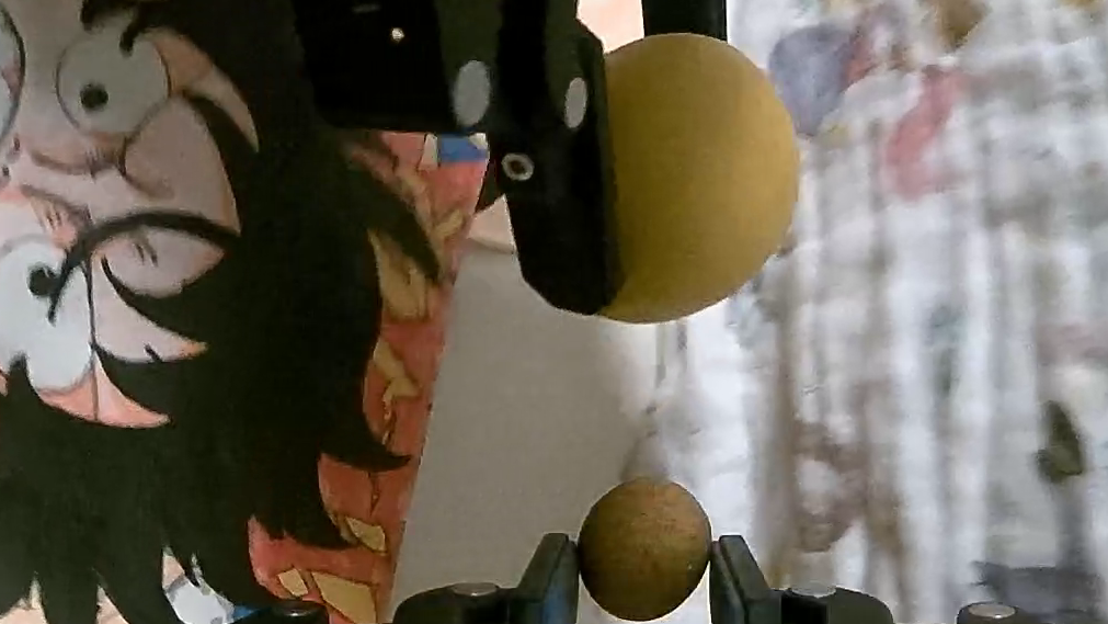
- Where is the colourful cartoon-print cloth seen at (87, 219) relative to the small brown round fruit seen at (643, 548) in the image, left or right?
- left
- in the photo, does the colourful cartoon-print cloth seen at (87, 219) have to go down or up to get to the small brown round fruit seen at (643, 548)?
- down
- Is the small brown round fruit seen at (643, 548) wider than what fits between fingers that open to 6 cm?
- no
